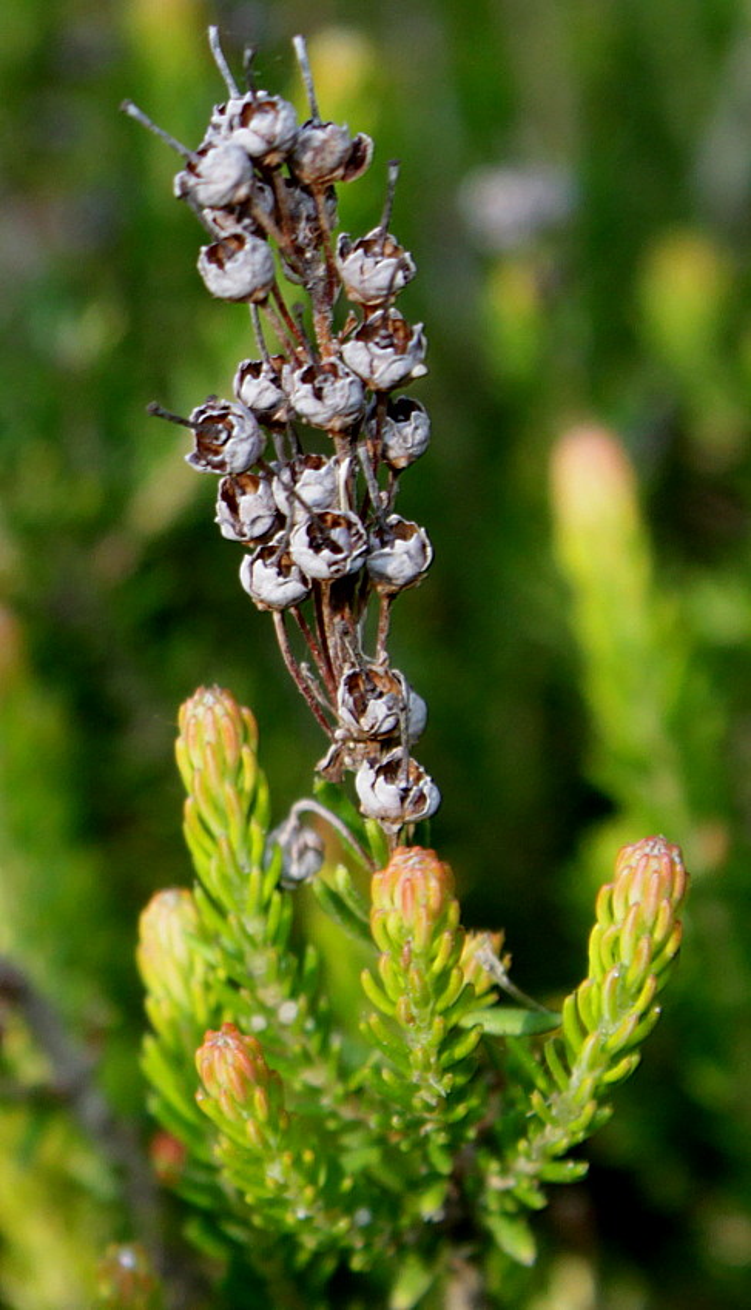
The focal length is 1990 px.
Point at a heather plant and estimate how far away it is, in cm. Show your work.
Pixel: (241, 954)
Edge pixels: (296, 39), (398, 1306)
Apparent span = sqrt((398 - 296)^2 + (1306 - 39)^2) = 1271 px
True span ≈ 5.9 cm
Distance = focal length * true span / apparent span = 1990 * 5.9 / 1271 = 9.2 cm
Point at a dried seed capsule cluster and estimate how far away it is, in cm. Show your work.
Pixel: (323, 406)
Edge pixels: (212, 30), (390, 831)
Apparent span = sqrt((390 - 212)^2 + (831 - 30)^2) = 821 px
True span ≈ 3.5 cm
Distance = focal length * true span / apparent span = 1990 * 3.5 / 821 = 8.5 cm
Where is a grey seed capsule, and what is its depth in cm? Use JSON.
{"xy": [378, 705], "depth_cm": 8.7}
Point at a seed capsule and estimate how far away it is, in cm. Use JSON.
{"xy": [386, 350], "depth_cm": 8.4}
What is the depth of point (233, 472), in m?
0.085
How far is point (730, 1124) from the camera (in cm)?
13.9
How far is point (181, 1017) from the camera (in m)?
0.104
